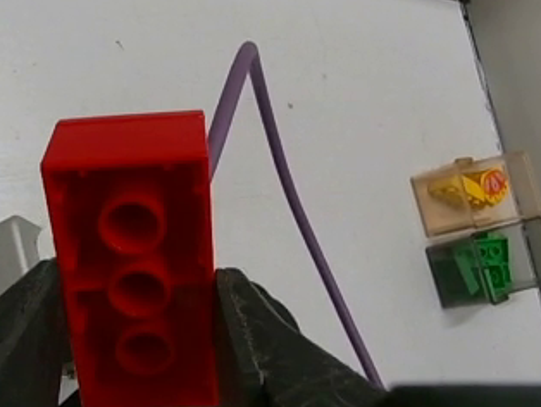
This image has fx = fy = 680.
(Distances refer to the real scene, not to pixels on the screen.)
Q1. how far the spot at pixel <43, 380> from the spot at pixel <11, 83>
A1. 45.2 cm.

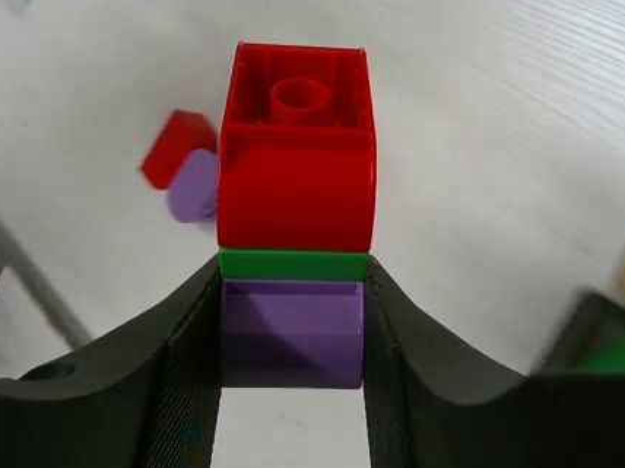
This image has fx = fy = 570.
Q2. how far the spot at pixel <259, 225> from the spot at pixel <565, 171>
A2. 25.6 cm.

